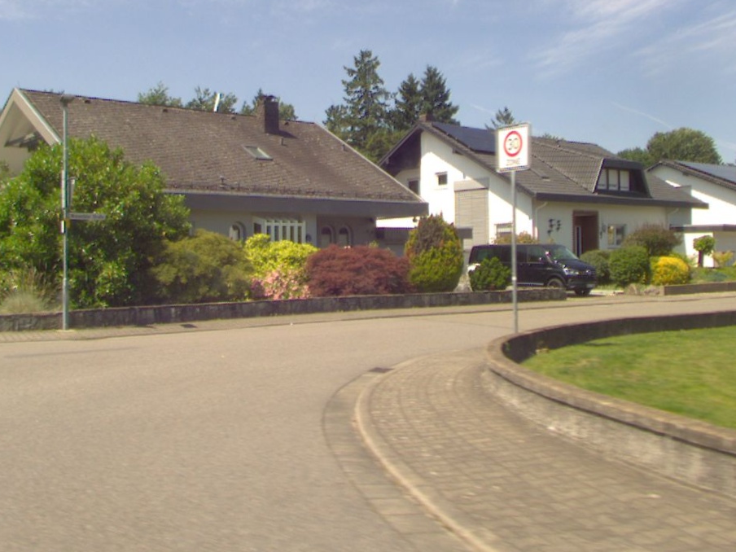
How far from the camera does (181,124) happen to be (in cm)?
3023

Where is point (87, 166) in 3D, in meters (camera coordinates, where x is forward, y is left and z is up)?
(21.17, 7.65, 2.85)

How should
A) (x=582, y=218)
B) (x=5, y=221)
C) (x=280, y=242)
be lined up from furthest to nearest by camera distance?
(x=582, y=218), (x=280, y=242), (x=5, y=221)

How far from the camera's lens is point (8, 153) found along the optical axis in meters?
30.4

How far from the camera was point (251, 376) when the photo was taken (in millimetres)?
10382

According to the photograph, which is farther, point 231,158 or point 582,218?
point 582,218

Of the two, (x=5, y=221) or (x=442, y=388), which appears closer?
(x=442, y=388)

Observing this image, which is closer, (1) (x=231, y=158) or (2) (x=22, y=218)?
(2) (x=22, y=218)

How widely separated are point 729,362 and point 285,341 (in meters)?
7.43

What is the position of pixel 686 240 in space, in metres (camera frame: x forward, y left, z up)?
(46.12, -17.71, 1.92)

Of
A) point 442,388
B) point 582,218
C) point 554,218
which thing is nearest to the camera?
point 442,388

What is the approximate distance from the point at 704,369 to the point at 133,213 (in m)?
14.5

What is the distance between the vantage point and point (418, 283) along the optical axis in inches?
1022

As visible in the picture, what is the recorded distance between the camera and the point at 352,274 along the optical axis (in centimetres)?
2346

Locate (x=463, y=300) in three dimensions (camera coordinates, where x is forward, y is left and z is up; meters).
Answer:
(24.74, -2.88, -0.68)

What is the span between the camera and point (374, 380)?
10.6 metres

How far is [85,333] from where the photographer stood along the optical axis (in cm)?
1716

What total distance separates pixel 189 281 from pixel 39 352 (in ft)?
25.4

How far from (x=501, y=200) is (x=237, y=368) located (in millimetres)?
29742

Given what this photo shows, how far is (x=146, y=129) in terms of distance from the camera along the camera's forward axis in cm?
2850

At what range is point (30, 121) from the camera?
29.0 metres

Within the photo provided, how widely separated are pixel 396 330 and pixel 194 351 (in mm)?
5110

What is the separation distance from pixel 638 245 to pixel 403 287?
18.2 metres
